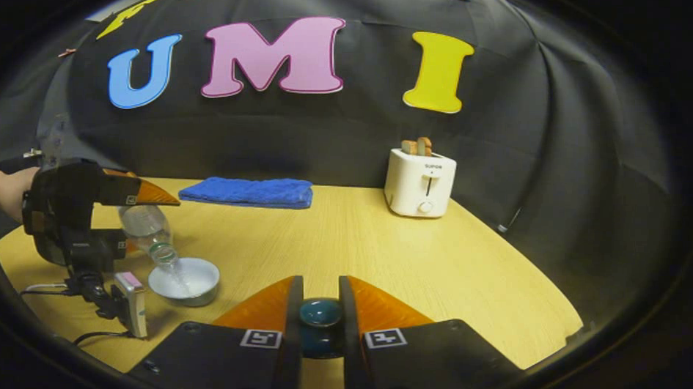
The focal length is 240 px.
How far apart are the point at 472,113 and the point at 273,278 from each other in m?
0.668

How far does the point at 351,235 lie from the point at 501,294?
0.954 ft

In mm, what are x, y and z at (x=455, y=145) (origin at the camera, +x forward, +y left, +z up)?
(620, -322, 160)

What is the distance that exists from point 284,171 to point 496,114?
0.679 meters

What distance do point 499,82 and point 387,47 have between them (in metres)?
0.358

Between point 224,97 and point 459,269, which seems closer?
point 459,269

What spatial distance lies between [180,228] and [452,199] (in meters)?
0.743

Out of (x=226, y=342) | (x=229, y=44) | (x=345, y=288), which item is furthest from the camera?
(x=229, y=44)

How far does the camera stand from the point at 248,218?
47.3cm

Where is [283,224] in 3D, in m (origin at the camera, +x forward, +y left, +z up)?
(0.462, 0.128, -0.070)

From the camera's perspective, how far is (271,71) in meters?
0.510

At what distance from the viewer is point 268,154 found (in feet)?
2.079

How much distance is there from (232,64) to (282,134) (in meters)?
0.277

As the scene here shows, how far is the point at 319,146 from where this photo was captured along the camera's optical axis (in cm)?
63.1

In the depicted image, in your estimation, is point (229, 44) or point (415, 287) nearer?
point (415, 287)

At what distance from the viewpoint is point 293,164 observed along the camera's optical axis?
0.657m

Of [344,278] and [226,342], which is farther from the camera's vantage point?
[344,278]

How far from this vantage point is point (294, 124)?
23.42 inches

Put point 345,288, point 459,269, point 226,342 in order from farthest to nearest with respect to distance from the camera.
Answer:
point 459,269
point 345,288
point 226,342

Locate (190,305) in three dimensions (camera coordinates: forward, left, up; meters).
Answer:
(0.187, 0.167, -0.140)

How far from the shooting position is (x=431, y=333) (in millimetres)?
68

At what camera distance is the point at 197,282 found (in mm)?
214

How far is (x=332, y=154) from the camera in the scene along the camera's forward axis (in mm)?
649
